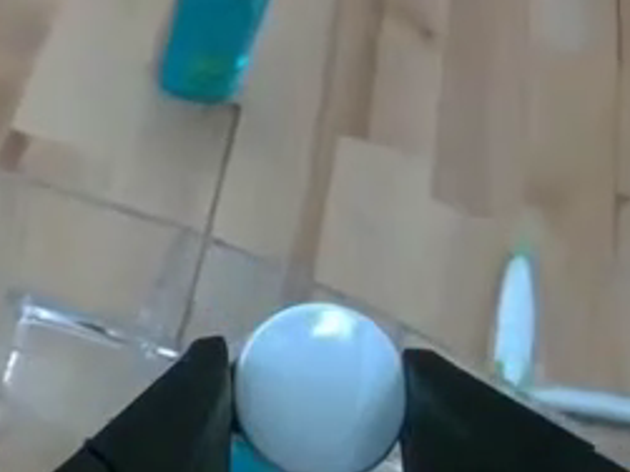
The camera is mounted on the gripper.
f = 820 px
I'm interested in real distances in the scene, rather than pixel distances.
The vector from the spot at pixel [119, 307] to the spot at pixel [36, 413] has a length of 4.8 centimeters.
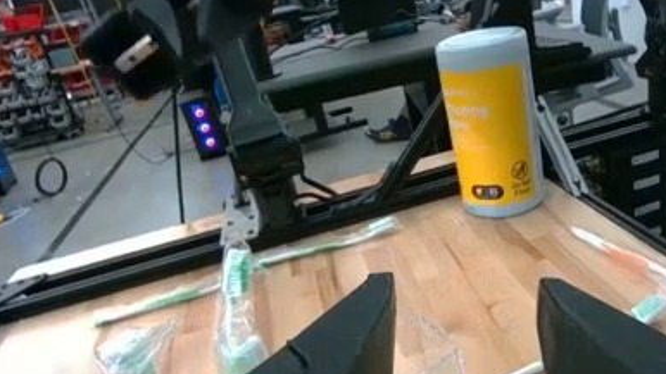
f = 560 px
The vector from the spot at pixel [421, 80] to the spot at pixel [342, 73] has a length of 15.8 centimeters.
